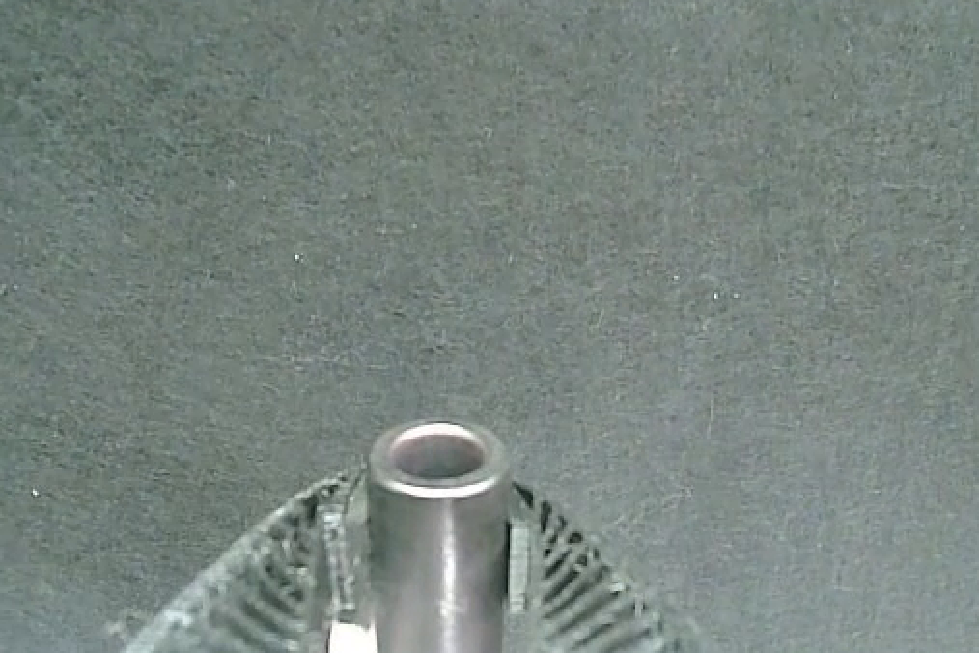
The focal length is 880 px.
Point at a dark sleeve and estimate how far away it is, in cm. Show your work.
Position in the image: (439, 551)
Edge pixels: (371, 562), (508, 562)
Apparent size = 508 - 371 = 137 px
Actual size ≈ 1.9 cm
Depth = focal length × actual size / apparent size = 880 × 1.9 / 137 = 12.2 cm
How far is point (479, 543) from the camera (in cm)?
11.9
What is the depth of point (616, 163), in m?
0.223
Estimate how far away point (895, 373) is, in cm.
24.0
